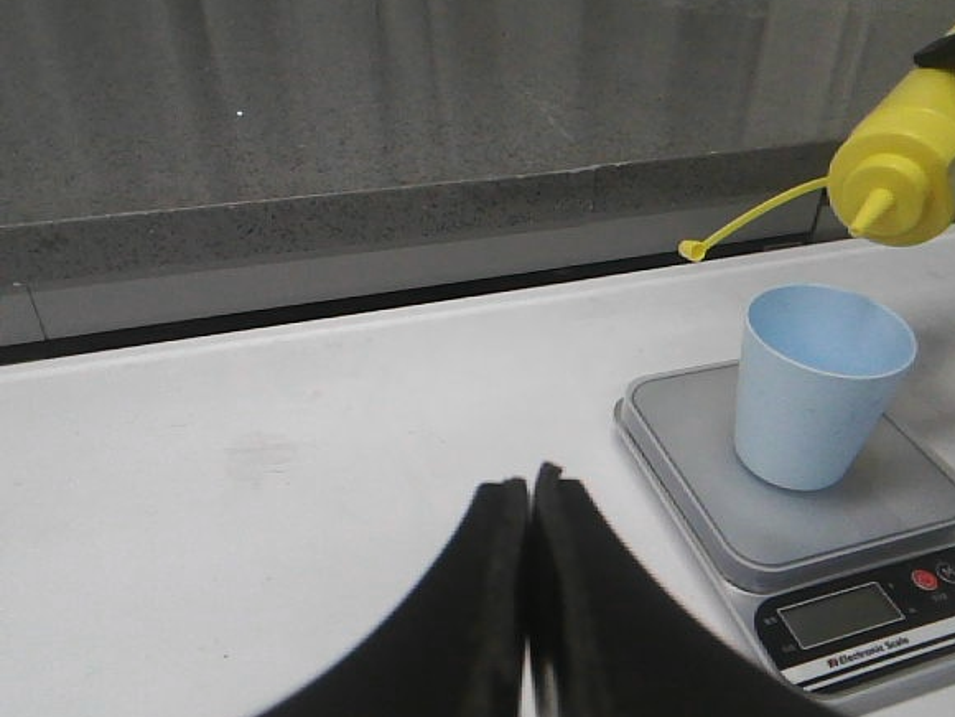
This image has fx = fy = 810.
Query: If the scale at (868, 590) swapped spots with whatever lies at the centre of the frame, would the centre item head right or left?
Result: right
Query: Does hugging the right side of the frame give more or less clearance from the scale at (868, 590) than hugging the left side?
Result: less
